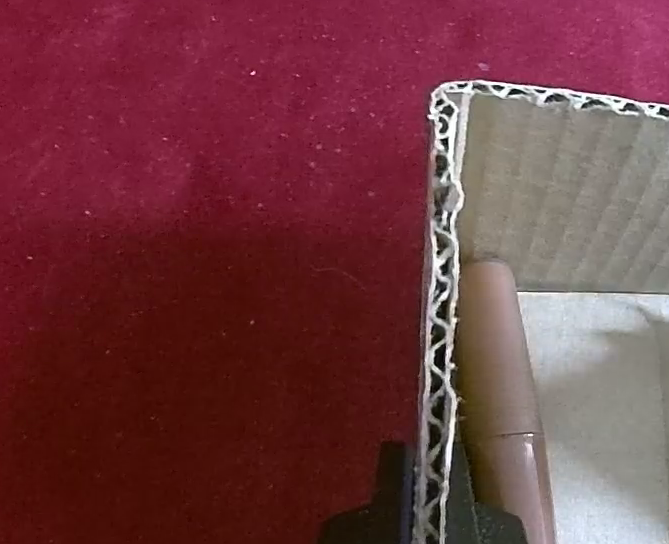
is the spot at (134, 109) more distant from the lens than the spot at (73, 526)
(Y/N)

Y

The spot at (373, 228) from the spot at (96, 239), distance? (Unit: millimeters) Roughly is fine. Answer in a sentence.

The estimated distance from the spot at (96, 239) to the spot at (373, 228) is 101mm.

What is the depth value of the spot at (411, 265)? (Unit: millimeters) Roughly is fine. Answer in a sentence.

Along the camera's viewing axis, the spot at (411, 265) is 188mm out.

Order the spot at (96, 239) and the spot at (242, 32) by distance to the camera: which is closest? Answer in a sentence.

Of the spot at (96, 239) and the spot at (242, 32), the camera is closer to the spot at (96, 239).

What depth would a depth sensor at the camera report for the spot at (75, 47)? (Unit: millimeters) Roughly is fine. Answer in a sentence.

From where the picture was taken, the spot at (75, 47) is about 267mm away.

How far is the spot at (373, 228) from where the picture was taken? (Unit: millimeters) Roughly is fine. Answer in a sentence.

The camera is separated from the spot at (373, 228) by 196mm.

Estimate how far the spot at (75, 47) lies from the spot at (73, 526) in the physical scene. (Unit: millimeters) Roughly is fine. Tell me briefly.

Straight-line distance, the spot at (73, 526) to the spot at (75, 47): 214mm.

